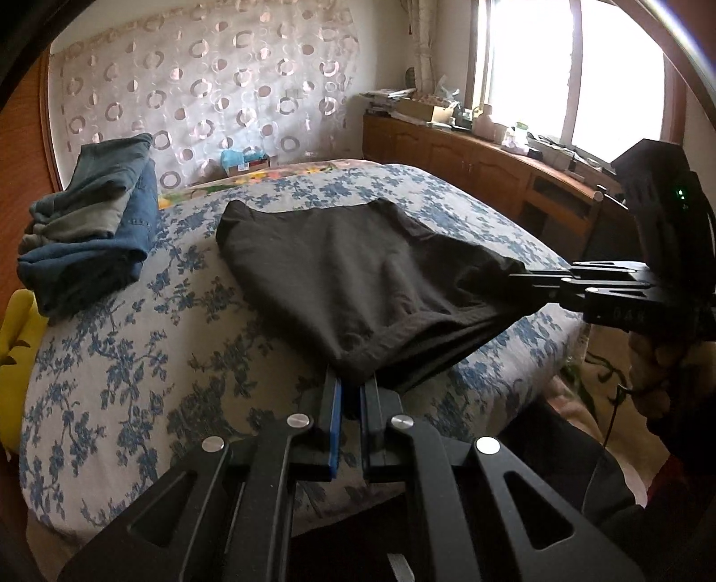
**Question:** Would you say the surface at (451, 430) is behind the surface at (432, 495), depth-wise, from the camera's view? (yes/no)
**Answer:** Yes.

**Question:** How far does the surface at (200, 415) sit from the surface at (209, 187), in inches?
**Answer:** 47.5

**Question:** What's the depth of the surface at (334, 363) in this frame, in inches?
**Answer:** 4.3

**Question:** depth of the surface at (209, 187)
Answer in inches.
**Answer:** 41.4

**Question:** Tell which is farther away: the surface at (200, 415) or the surface at (519, 111).
**Answer:** surface at (519, 111)

**Question:** Quick one: depth of the surface at (546, 134), in inches?
**Answer:** 45.5

